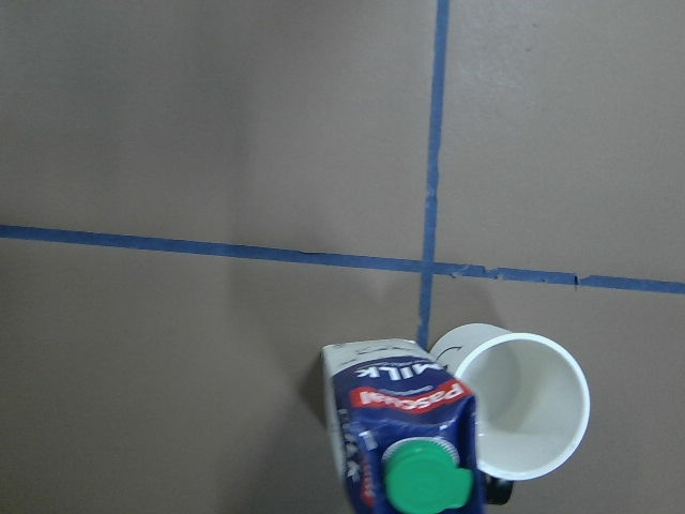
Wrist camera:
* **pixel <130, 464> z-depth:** 38.9 cm
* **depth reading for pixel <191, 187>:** 39.2 cm
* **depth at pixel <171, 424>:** 39.1 cm
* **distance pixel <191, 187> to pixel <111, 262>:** 8.5 cm
